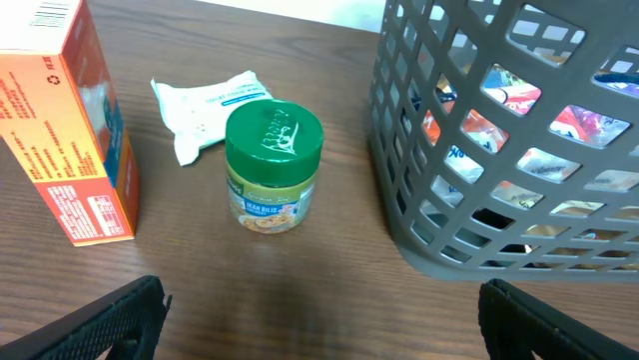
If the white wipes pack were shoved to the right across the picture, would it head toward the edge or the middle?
The middle.

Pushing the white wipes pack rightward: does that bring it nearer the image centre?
Yes.

